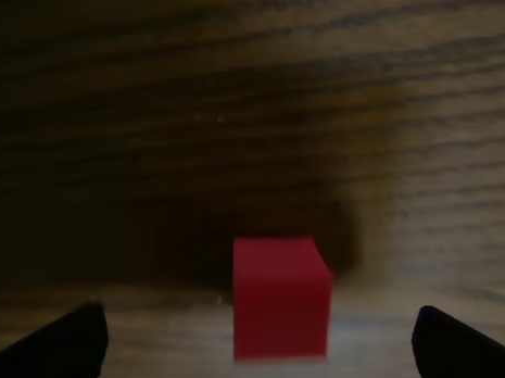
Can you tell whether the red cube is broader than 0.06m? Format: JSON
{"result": false}

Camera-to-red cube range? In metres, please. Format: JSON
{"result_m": 0.092}

